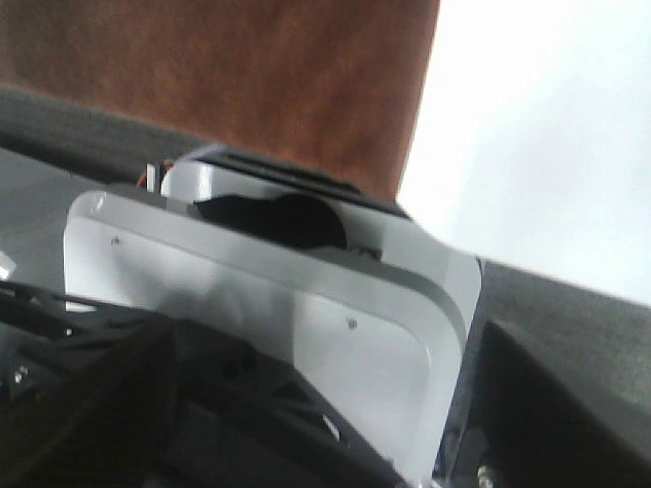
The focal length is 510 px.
<question>What's the range from the camera to the surface at 519,157? Reply in plain English.</question>
<answer>The surface at 519,157 is at a depth of 23.0cm.</answer>
<question>What depth does the camera see the surface at 89,454 at? Reply in plain English.</question>
<answer>The surface at 89,454 appears at a camera distance of 8.0cm.</answer>
<question>Along the viewing direction, how far away is the surface at 537,133? Reply in plain English.</question>
<answer>As far as I can tell, the surface at 537,133 is 22.4cm from the camera.</answer>
<question>Is it the case that the surface at 574,428 lies farther from the camera than the surface at 41,15?</question>
<answer>No.</answer>
<question>The surface at 94,165 or the surface at 344,153: which one is nearer the camera? Reply in plain English.</question>
<answer>Weighing the surface at 94,165 against the surface at 344,153 for camera distance, the nearer is the surface at 344,153.</answer>
<question>Distance from the surface at 41,15 to the surface at 574,428? Reply in plain English.</question>
<answer>Going straight from the surface at 574,428 to the surface at 41,15 covers 33.9cm.</answer>
